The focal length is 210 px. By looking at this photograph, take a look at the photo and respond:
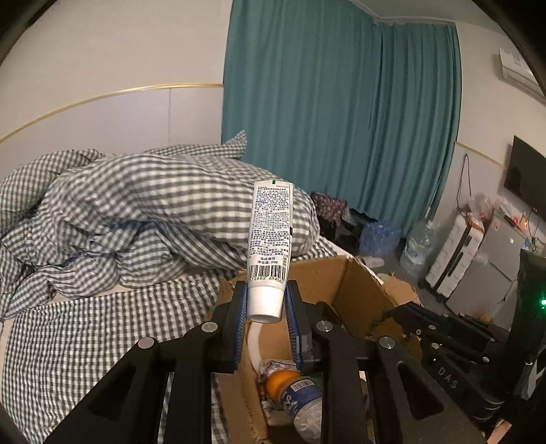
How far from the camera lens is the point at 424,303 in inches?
46.59

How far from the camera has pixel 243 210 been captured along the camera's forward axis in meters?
0.363

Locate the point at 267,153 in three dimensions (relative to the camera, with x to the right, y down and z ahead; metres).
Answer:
(0.016, -0.610, 1.512)

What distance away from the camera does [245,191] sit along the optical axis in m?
0.385

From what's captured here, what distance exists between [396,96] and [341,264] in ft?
7.048

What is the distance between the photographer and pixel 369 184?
6.903ft

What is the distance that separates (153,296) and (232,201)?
0.306m

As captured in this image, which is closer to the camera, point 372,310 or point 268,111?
point 372,310

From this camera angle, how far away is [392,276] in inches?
55.63

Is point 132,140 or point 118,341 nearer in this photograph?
point 118,341

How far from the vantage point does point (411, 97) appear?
4.374ft

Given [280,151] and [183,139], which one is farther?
[280,151]

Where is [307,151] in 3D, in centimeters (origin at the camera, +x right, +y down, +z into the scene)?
(37.0, -71.2, 170.4)

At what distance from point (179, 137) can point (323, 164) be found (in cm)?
132.4

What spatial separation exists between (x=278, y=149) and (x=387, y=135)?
1.215m

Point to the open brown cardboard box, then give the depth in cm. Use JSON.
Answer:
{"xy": [351, 283], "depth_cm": 38.1}

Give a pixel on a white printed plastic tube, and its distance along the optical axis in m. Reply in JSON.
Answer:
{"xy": [270, 239], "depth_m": 0.134}

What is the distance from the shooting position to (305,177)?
185.9 cm

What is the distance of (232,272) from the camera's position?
0.505m
